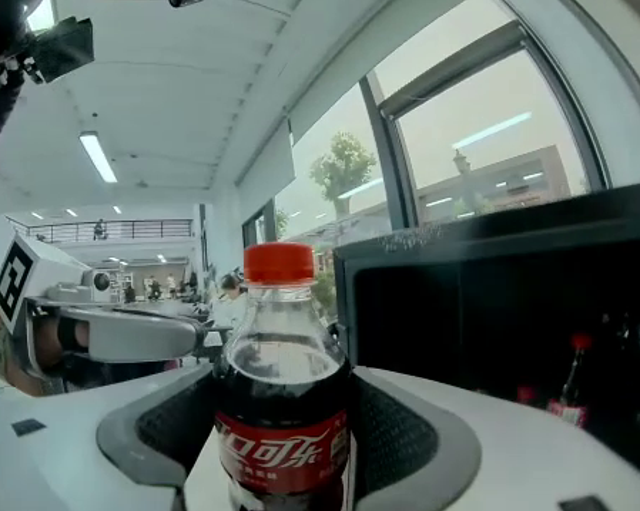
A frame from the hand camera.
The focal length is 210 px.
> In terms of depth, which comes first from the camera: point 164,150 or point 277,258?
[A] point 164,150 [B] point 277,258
B
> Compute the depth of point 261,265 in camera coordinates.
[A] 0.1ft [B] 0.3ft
B
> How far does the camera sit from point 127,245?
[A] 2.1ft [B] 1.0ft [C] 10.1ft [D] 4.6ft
C
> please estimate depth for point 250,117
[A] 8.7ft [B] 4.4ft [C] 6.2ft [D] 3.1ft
C
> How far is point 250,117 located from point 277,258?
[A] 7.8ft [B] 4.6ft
A
